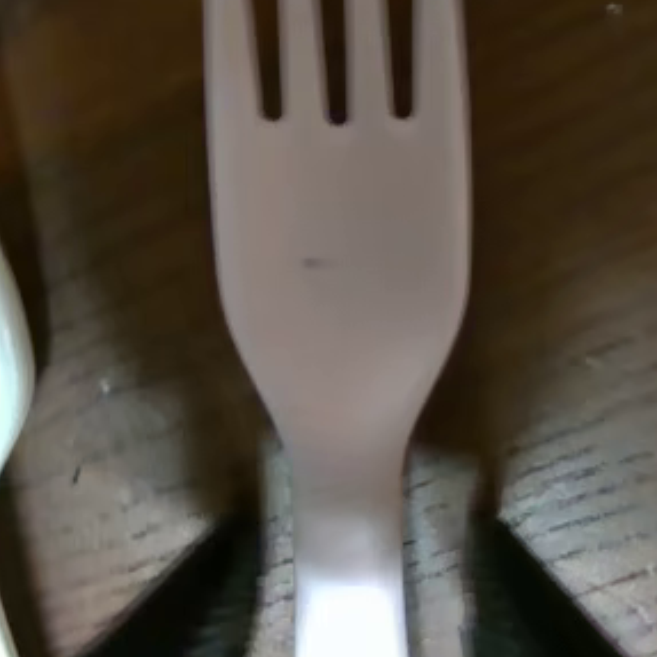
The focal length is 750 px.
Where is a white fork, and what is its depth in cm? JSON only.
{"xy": [337, 195], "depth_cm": 7.7}
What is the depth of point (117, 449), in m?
0.091
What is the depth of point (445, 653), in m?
0.103
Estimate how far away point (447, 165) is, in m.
0.076
